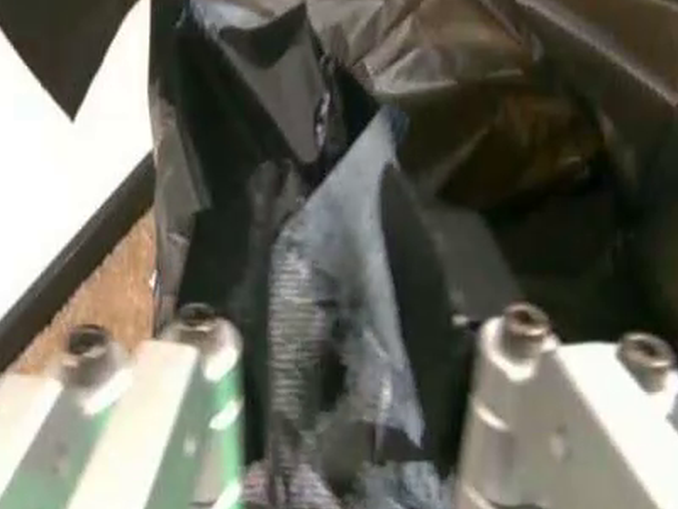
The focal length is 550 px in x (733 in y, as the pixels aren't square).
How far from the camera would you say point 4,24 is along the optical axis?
30.6 centimetres

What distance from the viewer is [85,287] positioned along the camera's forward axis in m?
0.554

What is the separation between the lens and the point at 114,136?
48.5 centimetres

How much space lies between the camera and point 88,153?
471 mm

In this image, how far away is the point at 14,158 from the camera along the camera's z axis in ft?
1.330

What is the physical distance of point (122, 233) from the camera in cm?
56.5

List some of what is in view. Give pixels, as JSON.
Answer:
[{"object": "bag", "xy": [336, 306]}]
